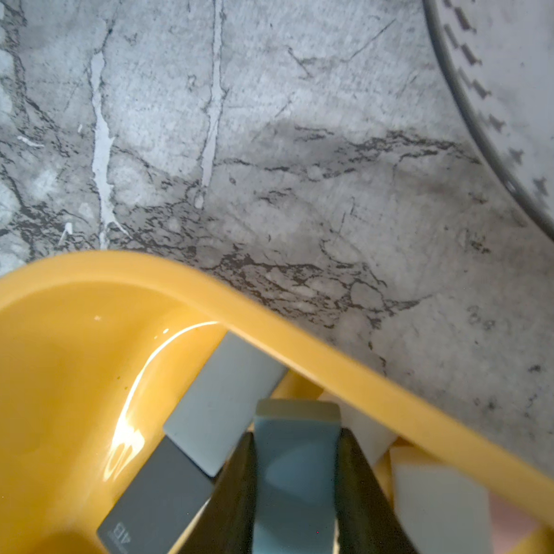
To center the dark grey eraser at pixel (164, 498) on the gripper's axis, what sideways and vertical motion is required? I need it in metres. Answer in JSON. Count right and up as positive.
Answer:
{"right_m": -0.048, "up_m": -0.028}
